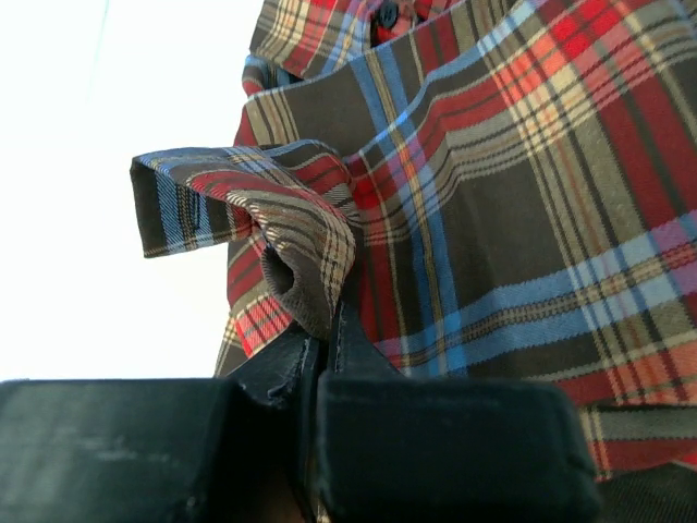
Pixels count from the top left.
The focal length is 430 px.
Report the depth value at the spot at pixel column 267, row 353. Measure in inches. I'd estimate 3.8 in.
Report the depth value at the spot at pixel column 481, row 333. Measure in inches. I'd estimate 5.6 in.
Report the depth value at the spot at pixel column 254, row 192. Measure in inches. I'd estimate 4.9 in.
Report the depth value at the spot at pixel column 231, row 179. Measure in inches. I'd estimate 5.1 in.
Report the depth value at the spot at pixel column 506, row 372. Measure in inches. I'd estimate 5.2 in.
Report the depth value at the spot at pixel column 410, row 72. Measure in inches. I'd estimate 7.8 in.
